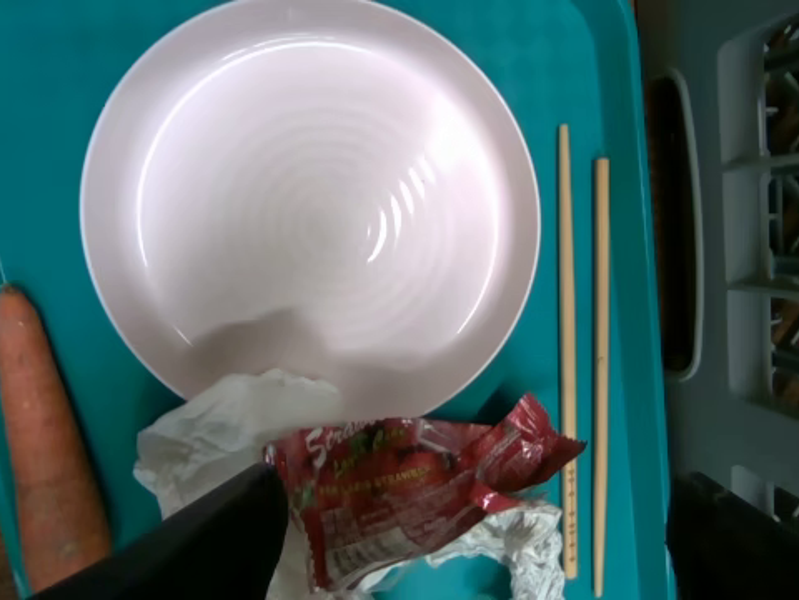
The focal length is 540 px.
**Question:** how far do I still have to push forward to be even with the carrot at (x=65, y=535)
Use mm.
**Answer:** 78 mm

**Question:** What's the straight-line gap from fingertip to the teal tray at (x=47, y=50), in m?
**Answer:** 0.246 m

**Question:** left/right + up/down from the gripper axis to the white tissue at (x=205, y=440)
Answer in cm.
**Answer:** left by 11.1 cm / down by 7.4 cm

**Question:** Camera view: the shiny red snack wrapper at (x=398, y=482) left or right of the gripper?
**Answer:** left

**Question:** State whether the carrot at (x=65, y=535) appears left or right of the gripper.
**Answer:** left

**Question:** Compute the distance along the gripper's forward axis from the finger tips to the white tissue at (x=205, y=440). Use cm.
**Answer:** 10.0 cm

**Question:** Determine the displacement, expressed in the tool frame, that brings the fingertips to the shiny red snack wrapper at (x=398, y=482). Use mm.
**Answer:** left by 34 mm / down by 99 mm / forward by 103 mm

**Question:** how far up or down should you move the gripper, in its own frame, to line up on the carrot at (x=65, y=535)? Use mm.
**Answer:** down by 104 mm

